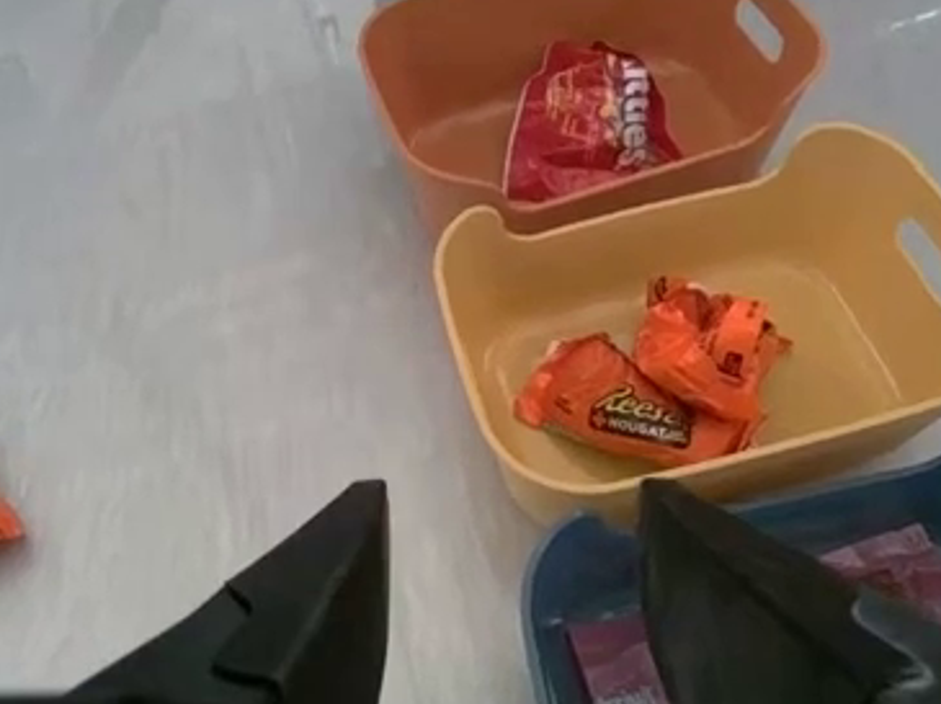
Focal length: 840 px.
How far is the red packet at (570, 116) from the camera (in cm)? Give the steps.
Physical span ~ 6.0 cm
Edges: (510, 136), (657, 89)
Span in the image = sqrt((657 - 510)**2 + (136 - 89)**2) = 154 px
Distance from the camera = focal length * physical span / span in the image = 840 * 6.0 / 154 = 32.7 cm
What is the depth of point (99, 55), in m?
0.415
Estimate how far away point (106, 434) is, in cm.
30.1
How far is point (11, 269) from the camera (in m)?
0.346
